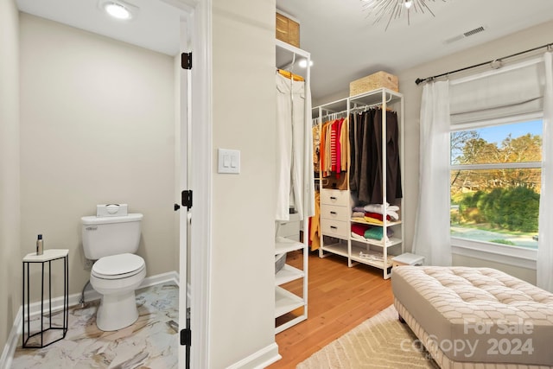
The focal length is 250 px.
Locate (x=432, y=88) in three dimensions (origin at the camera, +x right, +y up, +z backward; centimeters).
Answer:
(174, 107, -276)

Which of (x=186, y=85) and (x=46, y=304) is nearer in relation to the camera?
(x=186, y=85)

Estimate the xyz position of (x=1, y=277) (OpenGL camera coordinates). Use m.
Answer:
(-1.56, -0.53, -1.41)

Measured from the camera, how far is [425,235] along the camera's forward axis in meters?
2.80

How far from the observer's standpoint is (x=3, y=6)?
1.48 m

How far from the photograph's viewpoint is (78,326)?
74.0 inches

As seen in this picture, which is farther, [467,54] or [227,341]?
[467,54]

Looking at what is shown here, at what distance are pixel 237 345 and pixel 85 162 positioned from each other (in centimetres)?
205

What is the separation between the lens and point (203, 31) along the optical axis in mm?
1221

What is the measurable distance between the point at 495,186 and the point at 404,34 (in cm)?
180

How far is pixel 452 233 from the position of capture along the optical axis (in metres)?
2.83

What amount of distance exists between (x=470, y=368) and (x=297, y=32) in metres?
2.42

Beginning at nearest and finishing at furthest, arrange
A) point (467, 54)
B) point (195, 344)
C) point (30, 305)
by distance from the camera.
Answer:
1. point (195, 344)
2. point (30, 305)
3. point (467, 54)

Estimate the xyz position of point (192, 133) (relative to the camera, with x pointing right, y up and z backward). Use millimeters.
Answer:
(-428, 259, -1256)

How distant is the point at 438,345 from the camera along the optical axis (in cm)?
130

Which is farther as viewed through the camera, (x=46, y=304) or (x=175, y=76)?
(x=175, y=76)

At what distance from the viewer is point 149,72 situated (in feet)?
8.37

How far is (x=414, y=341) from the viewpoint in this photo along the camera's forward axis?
1.68 meters

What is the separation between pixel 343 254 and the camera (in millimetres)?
3227

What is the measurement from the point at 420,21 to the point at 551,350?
236 centimetres

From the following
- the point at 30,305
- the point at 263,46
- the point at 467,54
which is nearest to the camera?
the point at 263,46

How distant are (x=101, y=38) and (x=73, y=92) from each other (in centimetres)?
59

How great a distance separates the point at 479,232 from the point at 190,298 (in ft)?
9.77
